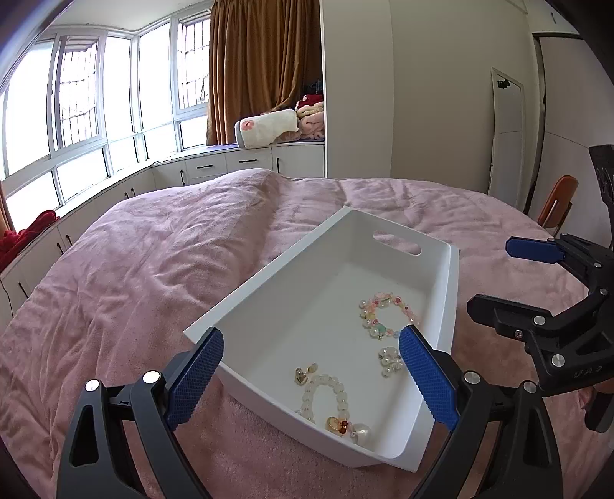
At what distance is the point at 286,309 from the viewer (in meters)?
0.259

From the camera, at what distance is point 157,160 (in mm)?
1682

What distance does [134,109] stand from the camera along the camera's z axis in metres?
1.633

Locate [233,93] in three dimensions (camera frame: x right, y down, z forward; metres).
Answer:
(-0.653, -1.481, 1.570)

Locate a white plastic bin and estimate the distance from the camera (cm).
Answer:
(291, 284), 25.2 cm

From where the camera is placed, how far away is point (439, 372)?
2.90 inches

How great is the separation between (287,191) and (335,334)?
496mm

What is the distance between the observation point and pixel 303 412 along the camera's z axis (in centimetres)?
20.2

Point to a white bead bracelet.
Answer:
(326, 395)

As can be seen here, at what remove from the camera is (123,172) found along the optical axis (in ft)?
4.970

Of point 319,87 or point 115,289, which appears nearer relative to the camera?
point 115,289

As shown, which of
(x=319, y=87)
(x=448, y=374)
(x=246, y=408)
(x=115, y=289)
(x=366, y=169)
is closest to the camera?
(x=448, y=374)

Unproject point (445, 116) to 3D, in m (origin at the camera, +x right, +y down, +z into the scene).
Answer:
(0.858, -0.940, 1.085)

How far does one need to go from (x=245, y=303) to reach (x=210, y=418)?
13.2 cm

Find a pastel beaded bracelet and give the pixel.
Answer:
[385, 315]

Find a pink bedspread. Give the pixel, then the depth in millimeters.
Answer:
[153, 269], 365 millimeters

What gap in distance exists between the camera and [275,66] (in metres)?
1.494

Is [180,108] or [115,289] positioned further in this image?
[180,108]

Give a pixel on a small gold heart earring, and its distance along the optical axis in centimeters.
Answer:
(302, 375), 23.8 centimeters

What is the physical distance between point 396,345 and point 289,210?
402mm

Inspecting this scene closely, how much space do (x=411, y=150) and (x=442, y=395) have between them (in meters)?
1.520

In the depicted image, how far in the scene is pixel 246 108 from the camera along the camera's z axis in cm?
172.5
